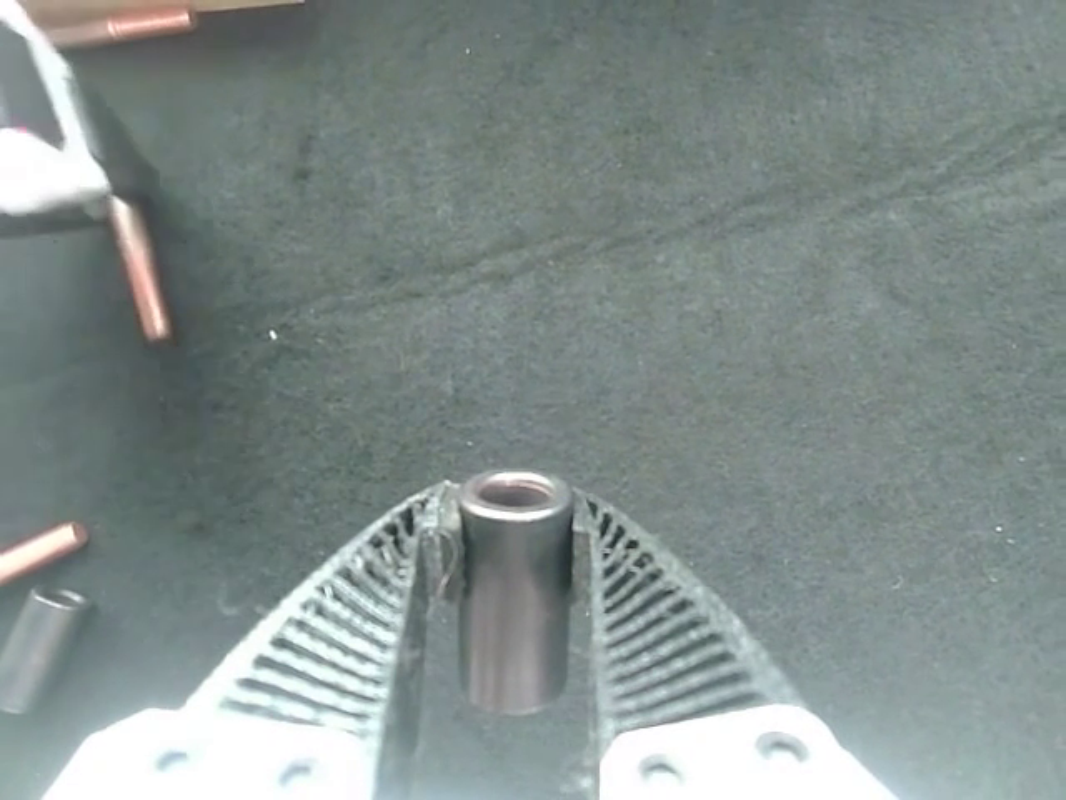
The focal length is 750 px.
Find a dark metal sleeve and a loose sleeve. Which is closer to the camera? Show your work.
Dark metal sleeve: at (513, 584), depth ≈ 12.3 cm
Loose sleeve: at (37, 647), depth ≈ 22.0 cm
Comparison: 12.3 < 22.0
Closer: dark metal sleeve
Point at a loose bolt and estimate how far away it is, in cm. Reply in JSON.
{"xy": [37, 552], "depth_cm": 23.3}
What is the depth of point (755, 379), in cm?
22.0
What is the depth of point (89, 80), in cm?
28.4
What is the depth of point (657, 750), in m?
0.08
